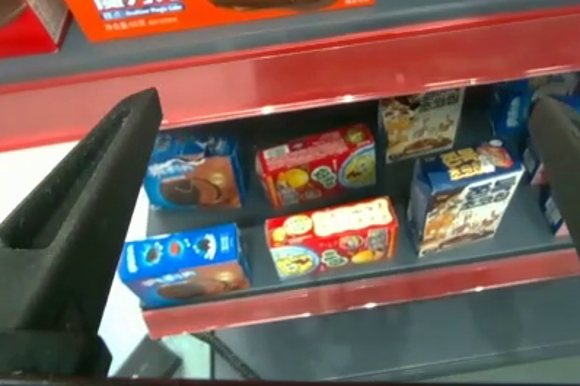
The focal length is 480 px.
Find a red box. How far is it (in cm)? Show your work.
Position in the image: (318, 165)
Opposite edges: (262, 180), (373, 152)
Size in the image = √((373 − 262)² + (180 − 152)²) = 114 px
Actual size ≈ 13.6 cm
Depth = focal length × actual size ÷ size in the image = 480 × 13.6 ÷ 114 = 57.3 cm
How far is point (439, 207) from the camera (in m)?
0.475
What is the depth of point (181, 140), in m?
0.559
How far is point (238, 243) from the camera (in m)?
0.502
